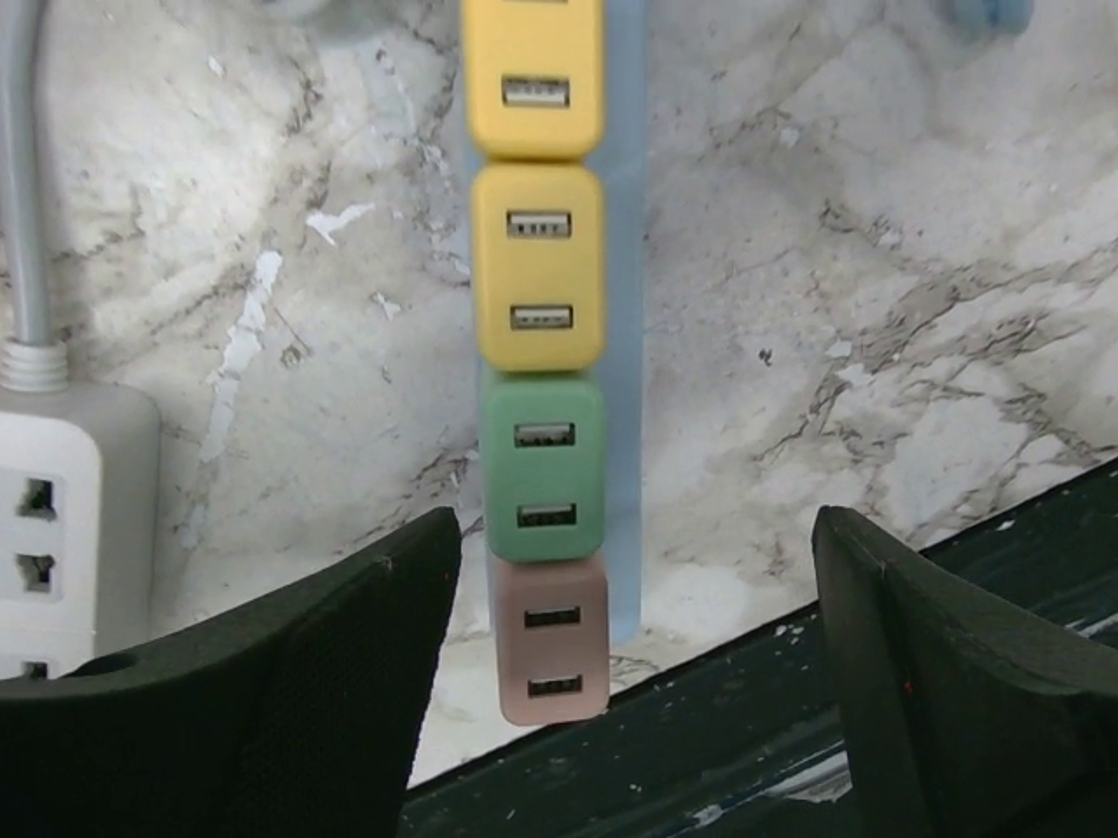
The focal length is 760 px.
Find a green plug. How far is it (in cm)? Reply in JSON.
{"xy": [540, 470], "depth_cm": 15.9}
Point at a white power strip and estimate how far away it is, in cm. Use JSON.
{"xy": [13, 505], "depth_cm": 17.8}
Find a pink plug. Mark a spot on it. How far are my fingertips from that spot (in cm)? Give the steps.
Where the fingertips would meet: at (637, 522), depth ≈ 14.9 cm
Pink plug: at (551, 639), depth ≈ 17.0 cm
Forward = object depth - fingertip depth = 17.0 - 14.9 = 2.1 cm
Right of the fingertips ≈ -2.0 cm
Down from the fingertips ≈ 2.9 cm
Straight-line distance = √(forward² + right² + down²) = √(2.1² + (-2.0)² + 2.9²) = 4.1 cm
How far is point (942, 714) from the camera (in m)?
0.084
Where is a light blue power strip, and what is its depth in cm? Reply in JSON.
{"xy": [629, 315], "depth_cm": 20.1}
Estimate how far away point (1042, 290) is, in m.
0.256
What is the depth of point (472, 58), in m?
0.135
